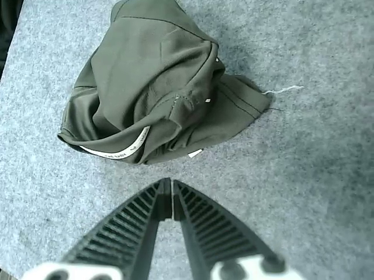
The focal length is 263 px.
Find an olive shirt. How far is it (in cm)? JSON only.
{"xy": [152, 88], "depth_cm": 18.4}
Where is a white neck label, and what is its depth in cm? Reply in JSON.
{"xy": [114, 154], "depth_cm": 21.5}
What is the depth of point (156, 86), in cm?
18.2
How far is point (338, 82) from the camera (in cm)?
20.4
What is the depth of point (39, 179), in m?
0.316
